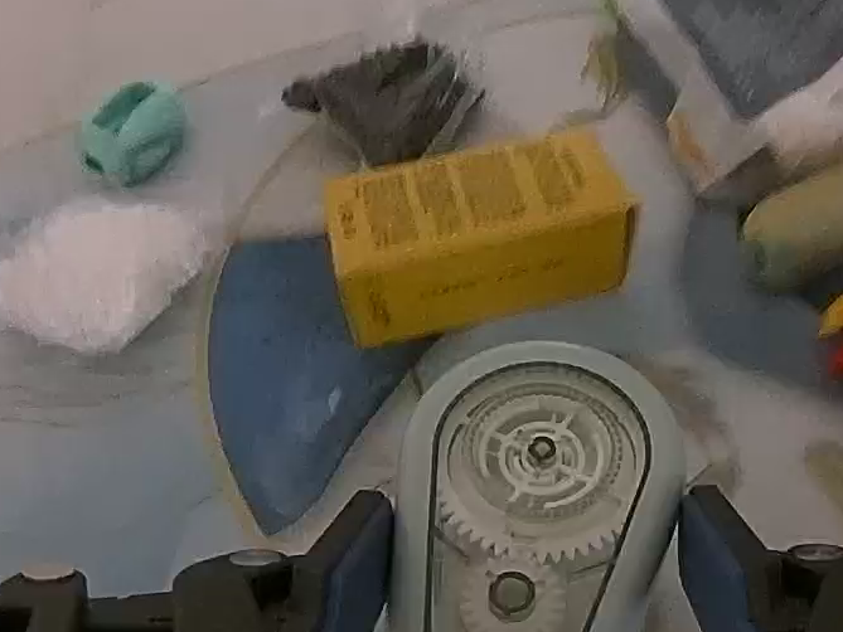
Hey, how wide's the yellow box?
About 42 mm.
Before I go further, how long is the yellow box?
About 72 mm.
What's the distance to the yellow box from the camera position?
About 217 mm.
